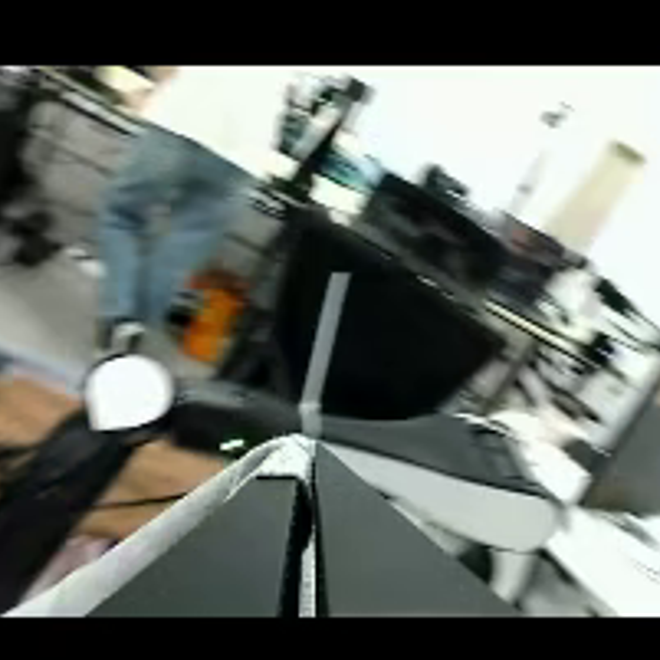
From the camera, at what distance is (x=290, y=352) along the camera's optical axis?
1643 millimetres

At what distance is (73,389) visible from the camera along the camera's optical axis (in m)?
1.011

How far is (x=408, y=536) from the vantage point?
128 mm

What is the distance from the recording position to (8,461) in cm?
85.1

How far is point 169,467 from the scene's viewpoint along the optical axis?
3.223 feet

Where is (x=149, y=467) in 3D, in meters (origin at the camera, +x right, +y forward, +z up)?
(-0.223, 0.962, -0.170)

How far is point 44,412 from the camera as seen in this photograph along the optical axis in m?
0.945

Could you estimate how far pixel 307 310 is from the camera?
158.8 cm

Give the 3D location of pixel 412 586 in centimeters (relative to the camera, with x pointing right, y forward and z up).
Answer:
(1.2, 11.3, -3.7)

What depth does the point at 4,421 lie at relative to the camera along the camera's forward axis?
897 millimetres

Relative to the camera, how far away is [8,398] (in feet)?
3.047
